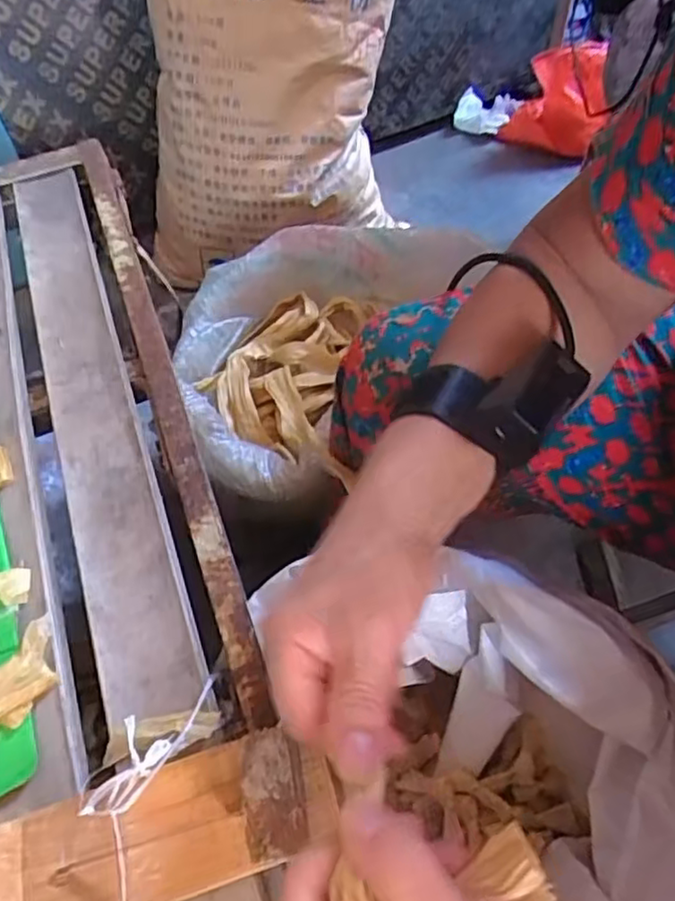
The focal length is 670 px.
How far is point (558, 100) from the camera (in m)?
1.221
